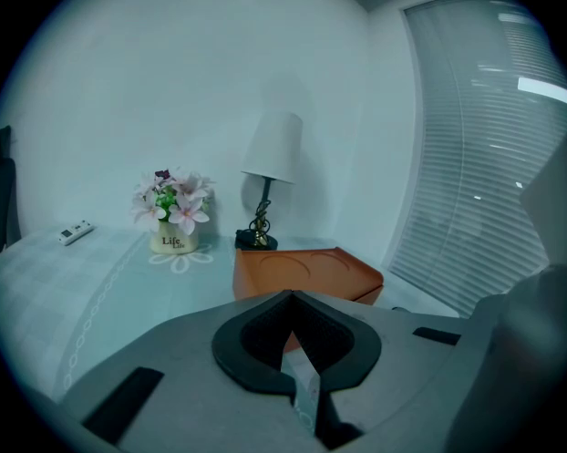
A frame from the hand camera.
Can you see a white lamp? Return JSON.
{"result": true}
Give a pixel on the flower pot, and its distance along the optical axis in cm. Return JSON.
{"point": [173, 215], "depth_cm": 20.0}
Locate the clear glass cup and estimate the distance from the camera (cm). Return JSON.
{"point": null, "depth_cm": null}
